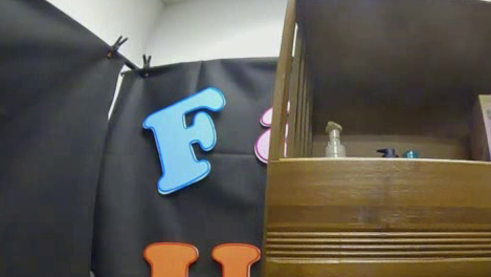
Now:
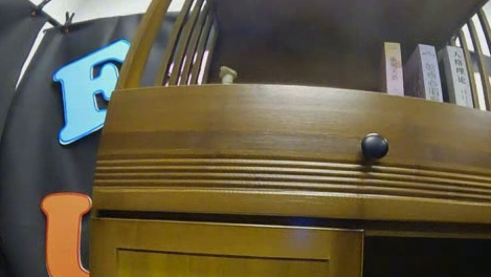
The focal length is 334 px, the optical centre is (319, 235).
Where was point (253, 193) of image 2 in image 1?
[421, 262]
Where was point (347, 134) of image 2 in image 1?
[489, 206]
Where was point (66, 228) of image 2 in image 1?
[172, 276]
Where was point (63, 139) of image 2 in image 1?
[162, 188]
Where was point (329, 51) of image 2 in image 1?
[420, 101]
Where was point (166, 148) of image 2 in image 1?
[337, 221]
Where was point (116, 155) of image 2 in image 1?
[290, 228]
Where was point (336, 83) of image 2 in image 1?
[431, 132]
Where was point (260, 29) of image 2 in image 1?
[356, 82]
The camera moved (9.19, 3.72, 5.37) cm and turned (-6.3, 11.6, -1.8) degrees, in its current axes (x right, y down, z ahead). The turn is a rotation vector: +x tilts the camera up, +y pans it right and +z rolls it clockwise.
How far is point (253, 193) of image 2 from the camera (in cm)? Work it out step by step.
Same point in image 1: (421, 262)
Lens distortion: too large to triangulate
Depth by eye ≈ 28.7 cm
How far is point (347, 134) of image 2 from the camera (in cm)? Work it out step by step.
Same point in image 1: (489, 206)
Lens distortion: too large to triangulate
Depth by eye ≈ 30.1 cm
